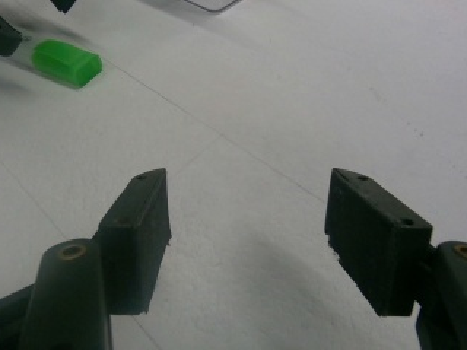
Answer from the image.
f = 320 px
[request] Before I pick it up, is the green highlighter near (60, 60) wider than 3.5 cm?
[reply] no
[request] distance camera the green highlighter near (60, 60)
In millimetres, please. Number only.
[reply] 201
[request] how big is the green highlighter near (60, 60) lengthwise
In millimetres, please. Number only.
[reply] 43
